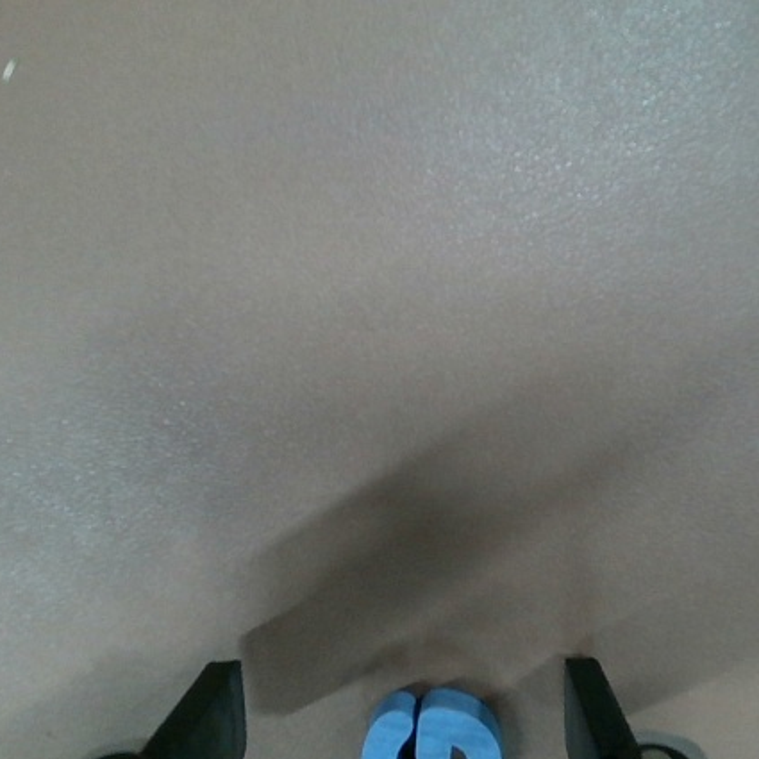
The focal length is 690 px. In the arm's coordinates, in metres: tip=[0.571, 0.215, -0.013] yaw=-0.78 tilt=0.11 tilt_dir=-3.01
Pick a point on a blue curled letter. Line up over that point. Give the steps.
Blue curled letter: at (433, 750)
Where the gripper would land: (403, 682)
Gap right in the image ≈ 0.008 m
Gap up in the image ≈ -0.008 m
Image right, in the arm's axes = (cos(yaw), sin(yaw)) = (cos(-0.78), sin(-0.78)) = (0.711, -0.703)
Image up, in the arm's axes = (-sin(yaw), cos(yaw)) = (0.703, 0.711)
Move = gap right * image right + gap up * image up = 0.008 * (0.711, -0.703) + (-0.008) * (0.703, 0.711) = (0.000, -0.011) m
Goal = tip + move = (0.571, 0.215) + (0.000, -0.011) = (0.571, 0.204) m
Length of the move = sqrt(0.000^2 + (-0.011)^2) = 0.011 m
Lined up already (within 0.02 m)? 0.011 < 0.02, so yes
